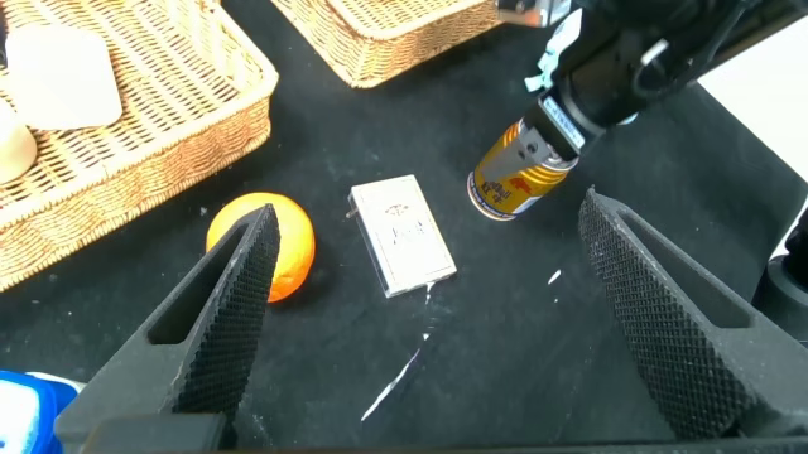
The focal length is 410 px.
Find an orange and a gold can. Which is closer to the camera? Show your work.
Orange: pixel (296, 254), depth ≈ 26.4 cm
Gold can: pixel (523, 169), depth ≈ 33.9 cm
Depths: 26.4 < 33.9
Closer: orange
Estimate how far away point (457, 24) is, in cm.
44.6
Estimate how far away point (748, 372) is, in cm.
6.7
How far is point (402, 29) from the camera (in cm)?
37.8
